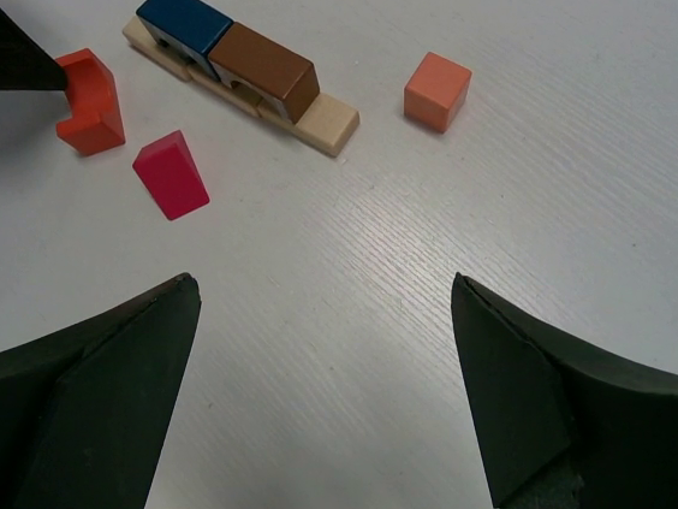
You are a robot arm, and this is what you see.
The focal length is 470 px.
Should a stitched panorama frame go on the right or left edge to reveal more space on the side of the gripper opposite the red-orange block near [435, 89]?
Left
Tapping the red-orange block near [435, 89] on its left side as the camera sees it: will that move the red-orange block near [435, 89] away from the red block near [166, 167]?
Yes
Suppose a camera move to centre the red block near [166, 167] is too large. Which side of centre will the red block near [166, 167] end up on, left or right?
Right
